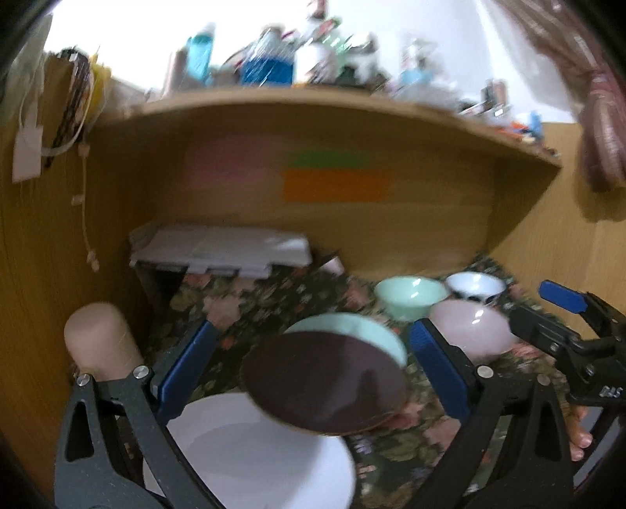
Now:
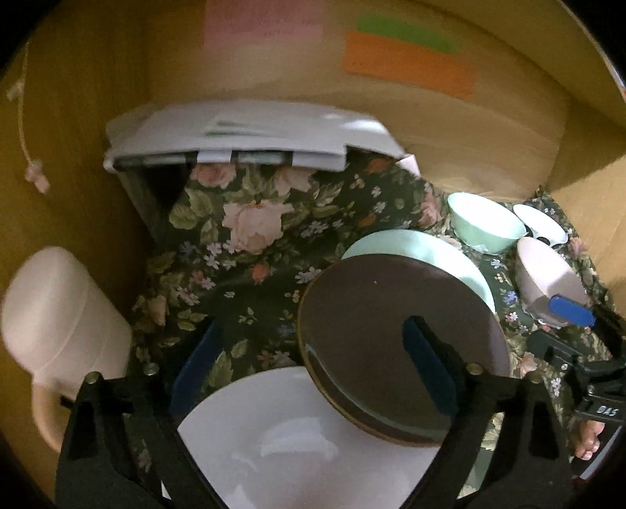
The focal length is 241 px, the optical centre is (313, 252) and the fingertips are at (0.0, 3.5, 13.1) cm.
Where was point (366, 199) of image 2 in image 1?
[294, 294]
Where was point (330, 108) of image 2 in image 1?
[273, 231]
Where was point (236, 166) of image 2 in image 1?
[210, 275]
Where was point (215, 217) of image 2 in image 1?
[198, 305]
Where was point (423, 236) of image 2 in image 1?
[348, 317]
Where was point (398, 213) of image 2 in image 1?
[323, 302]
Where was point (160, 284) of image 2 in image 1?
[162, 343]
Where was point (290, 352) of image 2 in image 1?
[239, 386]
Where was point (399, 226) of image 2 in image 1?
[326, 311]
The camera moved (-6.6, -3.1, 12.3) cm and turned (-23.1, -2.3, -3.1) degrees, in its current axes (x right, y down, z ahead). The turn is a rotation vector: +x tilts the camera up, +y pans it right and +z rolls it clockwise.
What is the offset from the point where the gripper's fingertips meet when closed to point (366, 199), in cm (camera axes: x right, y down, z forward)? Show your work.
In image 1: (294, 294)
Lens distortion: small
Without the rotation = (294, 294) rotated by (23.1, 2.3, 3.1) degrees = (304, 195)
Disparity in x = 304 − 366 = -62 px
Pixels from centre = 304 − 313 = -9 px
Depth = (focal length × move right − pixels from centre × move ahead) / disparity = (241 × (-6.6) − (-9) × 12.3) / (-62) = (-1590.6 − (-110.7)) / (-62) = -1479.9 / (-62) = 23.9 cm
Right of the camera ≈ 5.4 cm
Down from the camera ≈ -5.5 cm
Offset = (right, down, depth) − fingertips = (5.4, -5.5, 23.9) − (0.0, 3.5, 13.1) = (5.4, -9.0, 10.8) cm
Between the fingers? no
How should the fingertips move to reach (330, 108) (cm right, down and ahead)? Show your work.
In image 1: (273, 231)
Lens distortion: too large to triangulate
Estimated depth ≈ 23.9 cm
Right of the camera ≈ 2.0 cm
Down from the camera ≈ -16.5 cm
Offset = (right, down, depth) − fingertips = (2.0, -16.5, 23.9) − (0.0, 3.5, 13.1) = (2.0, -20.0, 10.8) cm
Between the fingers? no
